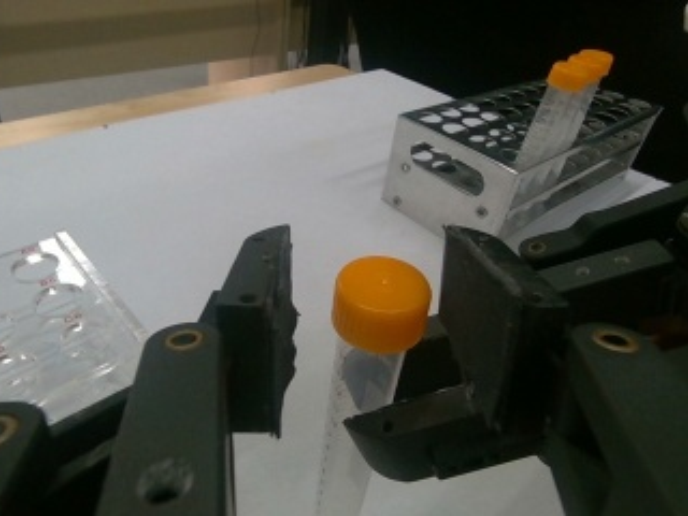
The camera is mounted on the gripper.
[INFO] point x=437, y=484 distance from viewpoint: 207 mm
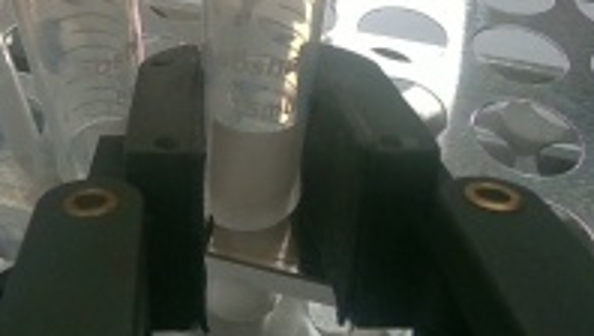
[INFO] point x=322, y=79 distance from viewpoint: 90 mm
